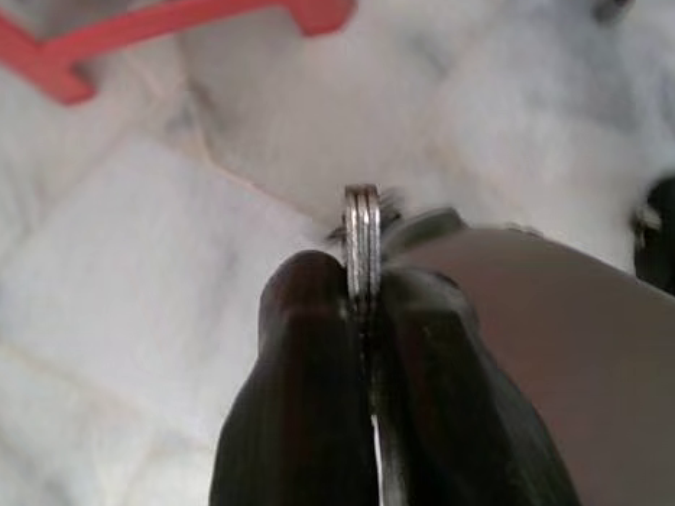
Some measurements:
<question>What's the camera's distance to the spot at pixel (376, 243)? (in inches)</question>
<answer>Approx. 3.4 inches</answer>
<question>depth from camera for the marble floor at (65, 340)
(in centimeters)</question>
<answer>Approx. 65.4 centimeters</answer>
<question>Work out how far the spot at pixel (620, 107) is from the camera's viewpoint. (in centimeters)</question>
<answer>Approx. 58.5 centimeters</answer>
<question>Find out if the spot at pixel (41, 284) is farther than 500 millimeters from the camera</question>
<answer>Yep</answer>
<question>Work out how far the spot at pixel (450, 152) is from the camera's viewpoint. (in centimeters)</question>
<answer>Approx. 60.1 centimeters</answer>
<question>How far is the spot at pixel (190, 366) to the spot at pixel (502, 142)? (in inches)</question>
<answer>Approx. 16.1 inches</answer>
